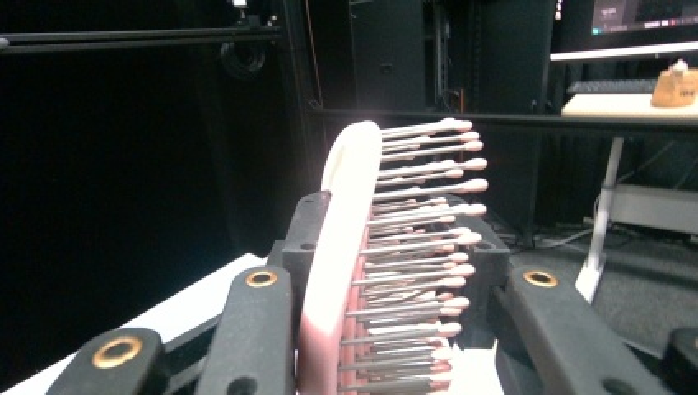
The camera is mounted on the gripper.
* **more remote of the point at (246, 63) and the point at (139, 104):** the point at (246, 63)
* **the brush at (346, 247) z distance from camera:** 0.07 m
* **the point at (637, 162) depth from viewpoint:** 1.40 m
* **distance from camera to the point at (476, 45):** 1.69 m
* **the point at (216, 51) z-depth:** 1.17 m
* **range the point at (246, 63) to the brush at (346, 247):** 1.33 m
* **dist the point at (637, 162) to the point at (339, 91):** 1.21 m
